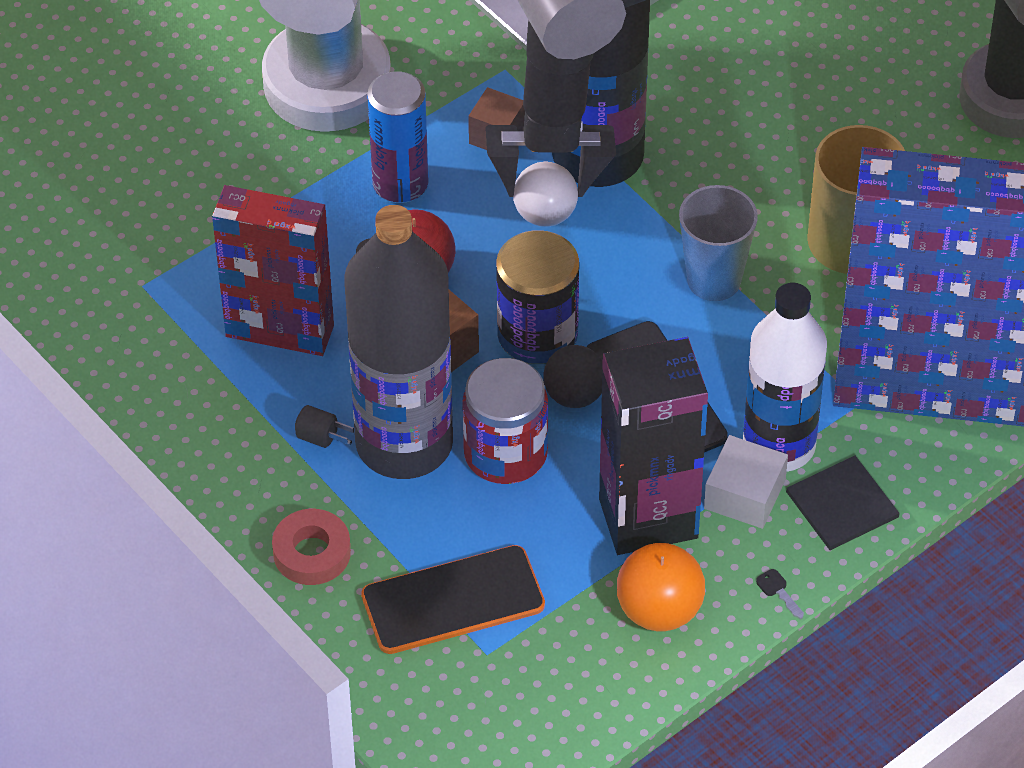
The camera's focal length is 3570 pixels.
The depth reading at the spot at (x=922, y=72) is 3.46 m.
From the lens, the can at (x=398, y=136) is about 3.28 m away.
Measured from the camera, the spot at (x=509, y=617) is 3.08 m away.
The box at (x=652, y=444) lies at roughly 3.00 m from the camera.
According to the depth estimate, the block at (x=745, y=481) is 3.12 m from the camera.
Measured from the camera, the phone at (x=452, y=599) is 3.09 m away.
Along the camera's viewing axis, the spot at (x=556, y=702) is 3.03 m out.
